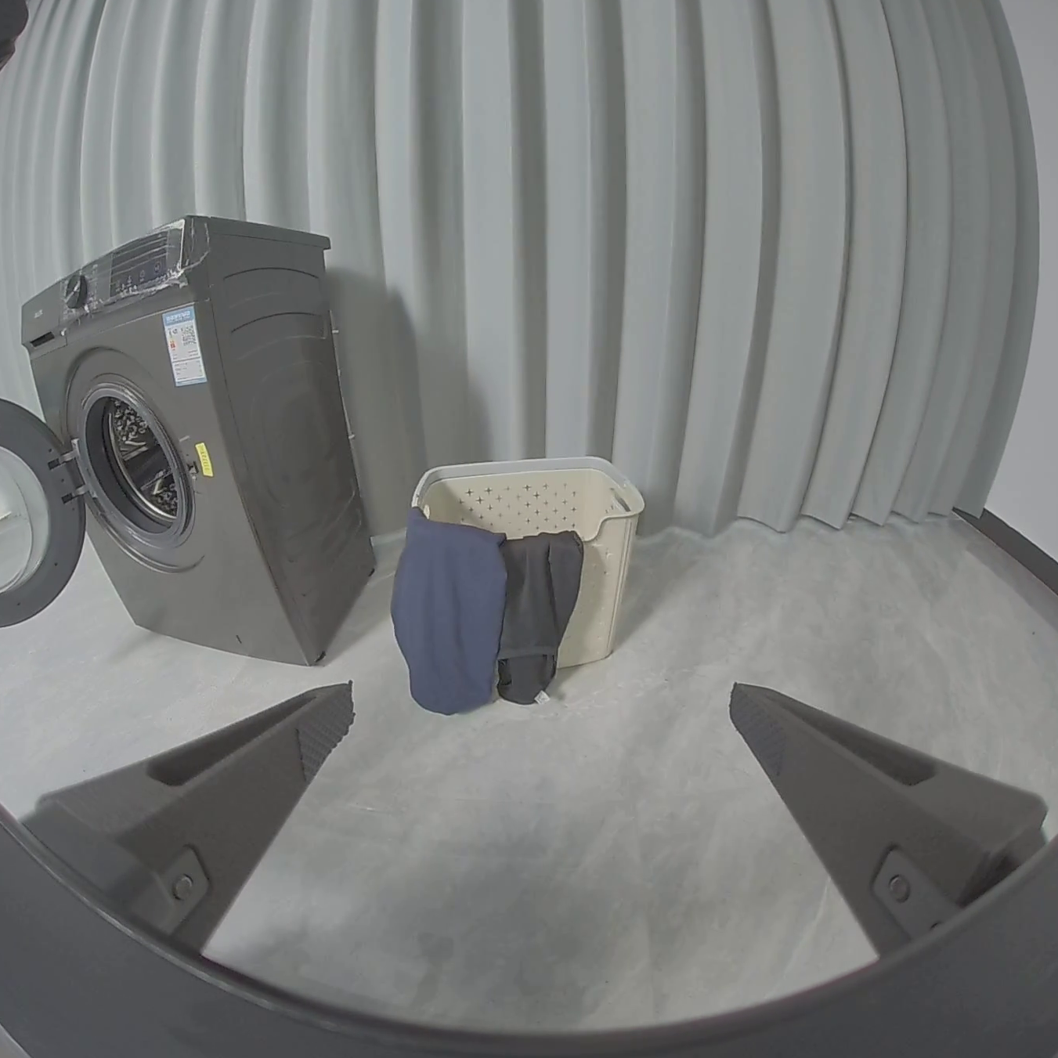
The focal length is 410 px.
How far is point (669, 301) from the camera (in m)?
0.895
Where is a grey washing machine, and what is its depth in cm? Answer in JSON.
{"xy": [247, 431], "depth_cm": 56.4}
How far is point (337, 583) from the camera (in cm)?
85.6
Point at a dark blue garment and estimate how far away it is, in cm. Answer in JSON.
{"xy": [447, 612], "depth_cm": 59.8}
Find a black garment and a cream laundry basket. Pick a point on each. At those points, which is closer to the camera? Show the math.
Black garment: pixel (542, 612), depth ≈ 61.9 cm
Cream laundry basket: pixel (577, 487), depth ≈ 86.5 cm
Depths: 61.9 < 86.5
Answer: black garment
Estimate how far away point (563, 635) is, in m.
0.661
